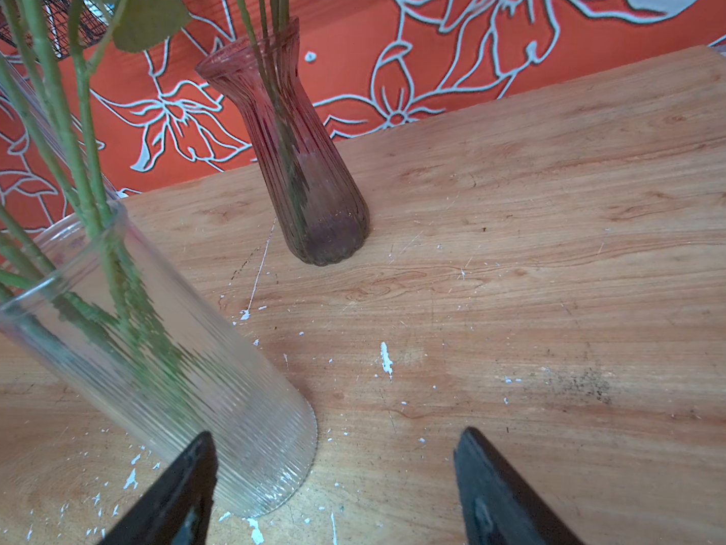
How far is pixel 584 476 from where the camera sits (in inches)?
8.16

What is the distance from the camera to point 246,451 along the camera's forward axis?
0.205 m

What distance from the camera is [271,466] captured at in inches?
8.69

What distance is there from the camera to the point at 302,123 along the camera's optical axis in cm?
31.0

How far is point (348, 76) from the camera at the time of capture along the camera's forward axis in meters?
0.554

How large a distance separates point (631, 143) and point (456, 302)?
0.258 metres

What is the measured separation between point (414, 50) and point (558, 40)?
0.656ft

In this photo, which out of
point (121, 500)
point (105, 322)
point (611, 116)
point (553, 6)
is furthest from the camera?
point (553, 6)

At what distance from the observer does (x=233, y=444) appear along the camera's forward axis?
198mm

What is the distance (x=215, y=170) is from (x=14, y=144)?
0.410m

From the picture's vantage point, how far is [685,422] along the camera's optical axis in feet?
0.692

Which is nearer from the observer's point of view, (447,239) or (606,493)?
(606,493)

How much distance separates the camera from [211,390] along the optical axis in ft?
0.595

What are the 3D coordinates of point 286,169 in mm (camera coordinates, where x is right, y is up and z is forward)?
(-77, 95, 327)

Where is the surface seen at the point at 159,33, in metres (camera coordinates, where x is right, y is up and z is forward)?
(-0.107, 0.117, 0.163)

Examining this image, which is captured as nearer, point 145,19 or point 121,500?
point 145,19

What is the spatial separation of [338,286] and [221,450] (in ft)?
0.644

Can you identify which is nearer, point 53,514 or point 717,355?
point 717,355

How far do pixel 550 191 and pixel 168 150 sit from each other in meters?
0.733

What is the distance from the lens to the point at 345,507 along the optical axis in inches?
9.04

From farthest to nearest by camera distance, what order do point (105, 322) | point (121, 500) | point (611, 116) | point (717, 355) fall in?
point (611, 116) → point (121, 500) → point (717, 355) → point (105, 322)

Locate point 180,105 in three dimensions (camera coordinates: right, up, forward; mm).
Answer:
(-363, 309, 634)

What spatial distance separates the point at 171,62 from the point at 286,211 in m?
0.458
